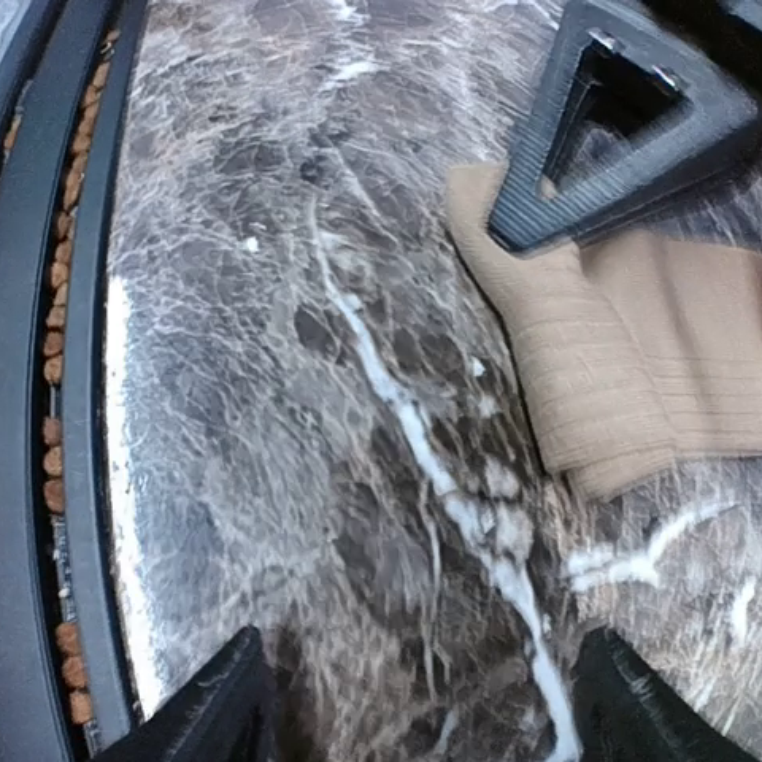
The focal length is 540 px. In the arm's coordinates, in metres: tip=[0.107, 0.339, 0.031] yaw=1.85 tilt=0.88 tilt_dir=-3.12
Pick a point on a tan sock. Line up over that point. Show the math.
Tan sock: at (664, 353)
Spot straight below the gripper: (395, 646)
Gap right in the image ≈ 0.085 m
Gap up in the image ≈ 0.084 m
Image right, in the arm's axes = (cos(yaw), sin(yaw)) = (cos(1.85), sin(1.85)) = (-0.276, 0.961)
Image up, in the arm's axes = (-sin(yaw), cos(yaw)) = (-0.961, -0.276)
Move = gap right × image right + gap up × image up = 0.085 × (-0.276, 0.961) + 0.084 × (-0.961, -0.276) = (-0.104, 0.059) m
Target = tip + move = (0.107, 0.339) + (-0.104, 0.059) = (0.003, 0.398) m
Length of the move = √((-0.104)² + 0.059²) = 0.120 m
Already lined up (within 0.02 m)? 0.120 ≥ 0.02, so no
